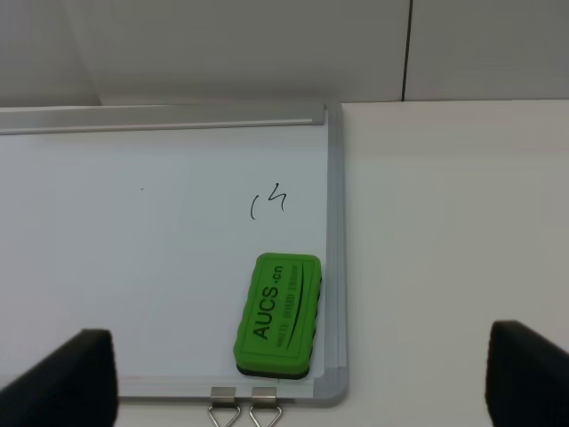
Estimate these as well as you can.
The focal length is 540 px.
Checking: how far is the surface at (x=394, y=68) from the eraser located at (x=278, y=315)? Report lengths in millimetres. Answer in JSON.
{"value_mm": 373}
